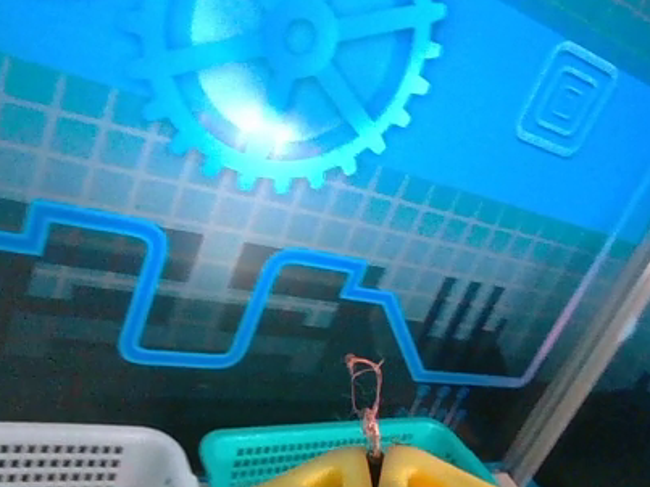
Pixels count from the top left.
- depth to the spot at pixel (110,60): 49 cm.
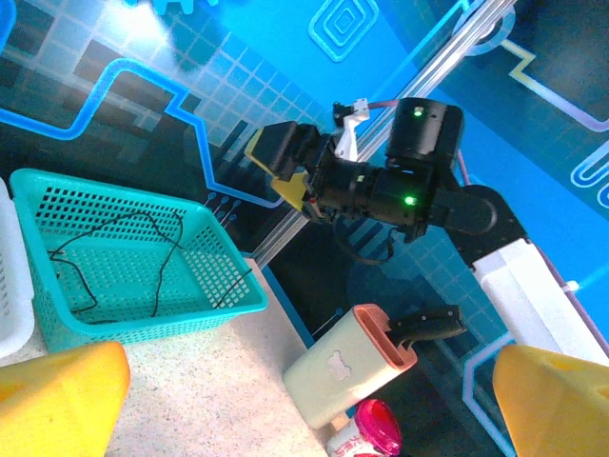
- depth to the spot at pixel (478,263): 33 cm.
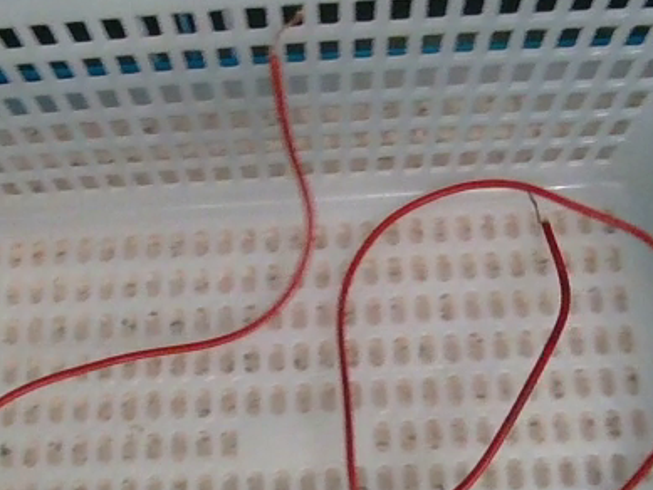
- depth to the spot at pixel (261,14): 19 cm.
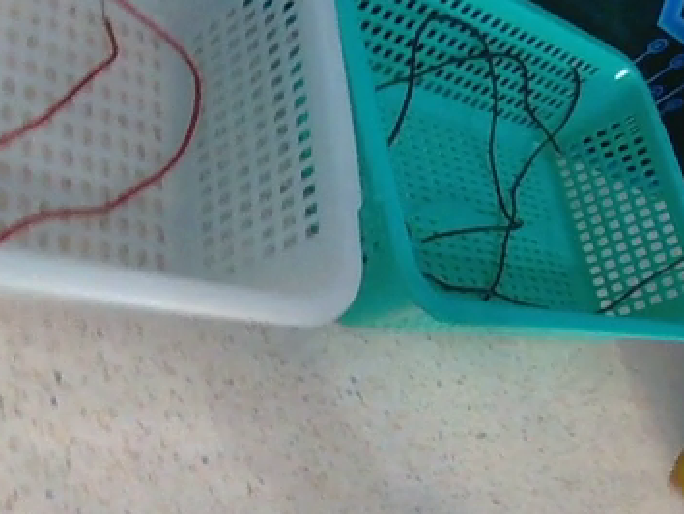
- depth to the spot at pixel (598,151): 66 cm.
